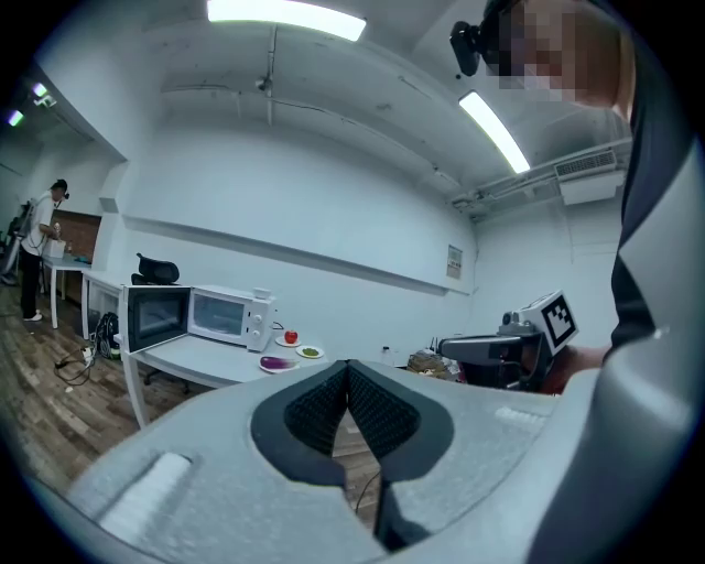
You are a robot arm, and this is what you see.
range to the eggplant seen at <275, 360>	0.65 m
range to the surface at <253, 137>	1.56 m
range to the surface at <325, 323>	2.01 m
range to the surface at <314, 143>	1.84 m
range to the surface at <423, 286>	2.54 m
